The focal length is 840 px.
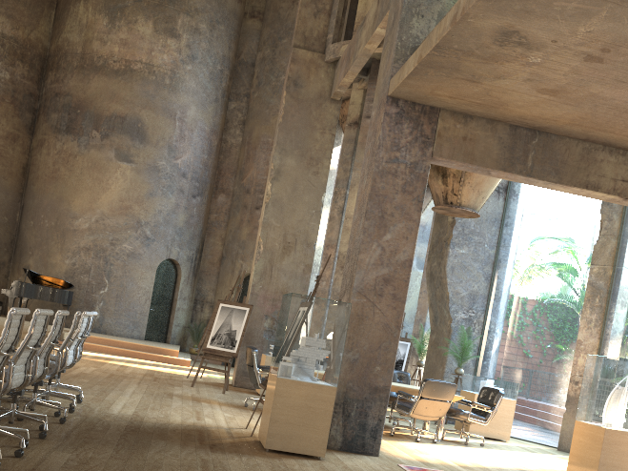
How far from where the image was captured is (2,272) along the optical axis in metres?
22.8

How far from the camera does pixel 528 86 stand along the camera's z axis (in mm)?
8185

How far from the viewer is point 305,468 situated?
721 centimetres

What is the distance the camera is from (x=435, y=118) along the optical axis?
368 inches

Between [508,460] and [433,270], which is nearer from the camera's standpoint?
[508,460]

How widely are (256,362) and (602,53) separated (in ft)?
21.0

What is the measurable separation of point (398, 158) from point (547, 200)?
38.5ft

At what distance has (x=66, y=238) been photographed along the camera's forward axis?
21.9 m

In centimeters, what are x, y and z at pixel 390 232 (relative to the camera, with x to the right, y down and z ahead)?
(83, -3, 915)

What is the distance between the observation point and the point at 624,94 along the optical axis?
7.94 meters

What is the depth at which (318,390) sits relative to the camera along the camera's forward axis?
7.95 m

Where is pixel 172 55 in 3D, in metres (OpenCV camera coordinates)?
(-3.67, -4.61, 22.70)

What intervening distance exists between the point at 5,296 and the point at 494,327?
1592 cm

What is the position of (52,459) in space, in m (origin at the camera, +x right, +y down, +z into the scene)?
(-1.83, 1.55, 5.71)

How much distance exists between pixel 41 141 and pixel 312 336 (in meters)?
33.8

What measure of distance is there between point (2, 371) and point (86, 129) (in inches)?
703

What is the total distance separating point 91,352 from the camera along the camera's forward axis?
18624mm

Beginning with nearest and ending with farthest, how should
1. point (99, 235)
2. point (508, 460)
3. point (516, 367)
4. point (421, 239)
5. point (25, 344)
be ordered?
point (25, 344) → point (508, 460) → point (99, 235) → point (421, 239) → point (516, 367)

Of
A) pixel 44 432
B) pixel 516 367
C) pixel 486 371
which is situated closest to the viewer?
pixel 44 432

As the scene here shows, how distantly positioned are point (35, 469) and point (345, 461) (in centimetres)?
357

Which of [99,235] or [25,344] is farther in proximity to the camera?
[99,235]

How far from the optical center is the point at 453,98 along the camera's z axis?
896 centimetres
